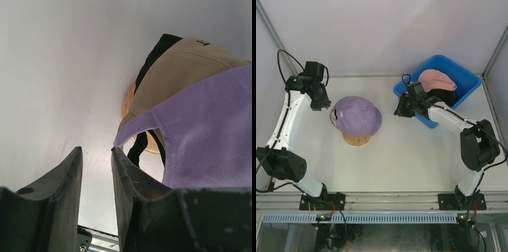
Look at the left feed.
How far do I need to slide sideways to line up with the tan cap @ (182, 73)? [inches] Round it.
3 inches to the right to line up with the tan cap @ (182, 73).
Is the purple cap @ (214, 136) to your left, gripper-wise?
No
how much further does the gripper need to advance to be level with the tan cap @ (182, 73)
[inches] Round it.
Close to 2 inches.
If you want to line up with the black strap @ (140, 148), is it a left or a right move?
Right.
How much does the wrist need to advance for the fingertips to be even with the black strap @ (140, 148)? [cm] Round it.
Approx. 3 centimetres.
